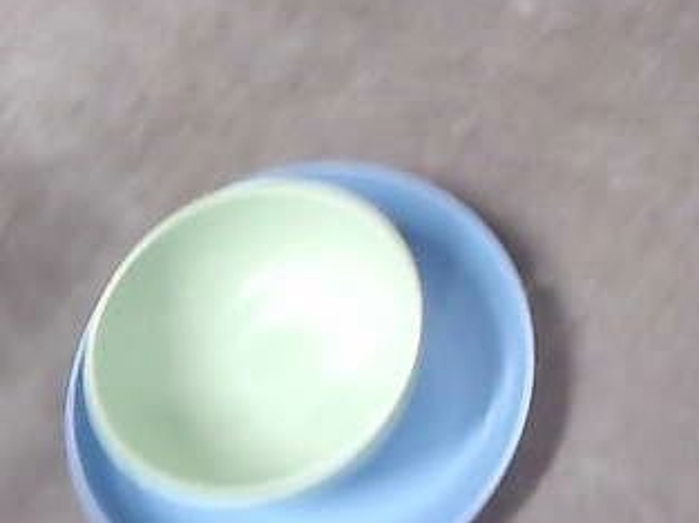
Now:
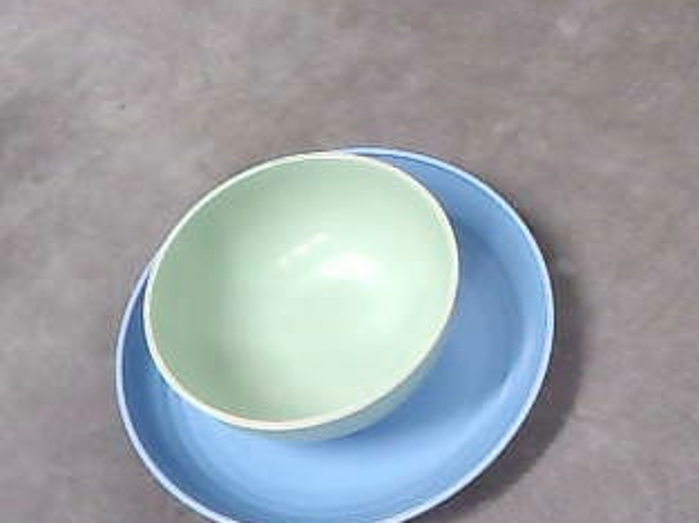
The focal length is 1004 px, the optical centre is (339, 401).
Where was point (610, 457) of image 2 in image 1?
[609, 488]
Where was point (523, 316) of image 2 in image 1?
[501, 338]
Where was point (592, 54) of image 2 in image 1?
[554, 31]
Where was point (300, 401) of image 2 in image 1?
[264, 459]
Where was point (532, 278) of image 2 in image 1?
[507, 296]
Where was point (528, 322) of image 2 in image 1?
[506, 346]
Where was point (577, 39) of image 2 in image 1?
[535, 15]
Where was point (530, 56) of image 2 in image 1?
[487, 40]
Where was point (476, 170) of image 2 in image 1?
[439, 174]
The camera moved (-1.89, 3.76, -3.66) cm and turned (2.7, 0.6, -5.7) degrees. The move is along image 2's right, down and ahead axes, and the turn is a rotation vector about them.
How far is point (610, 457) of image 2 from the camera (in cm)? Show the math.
In image 1: (609, 488)
Lens distortion: small
Corrected for the turn = (609, 488) rotated by (-2.7, -0.6, 5.7) degrees = (587, 562)
Parallax in y = 562 − 457 = 105 px
Pixels from centre = 562 − 401 = 161 px
Depth = (focal length × move down − pixels from centre × move ahead) / parallax = (1004 × 3.76 − 161 × (-3.66)) / 105 = (3775.04 − (-589.26)) / 105 = 4364.3 / 105 = 41.6 cm
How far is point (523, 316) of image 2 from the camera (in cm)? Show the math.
In image 1: (501, 338)
Lens distortion: small
Corrected for the turn = (501, 338) rotated by (-2.7, -0.6, 5.7) degrees = (493, 401)
Parallax in y = 401 − 316 = 85 px
Pixels from centre = 401 − 401 = 0 px
Depth = (focal length × move down − pixels from centre × move ahead) / parallax = (1004 × 3.76 − 0 × (-3.66)) / 85 = (3775.04 − 0) / 85 = 3775.04 / 85 = 44.4 cm
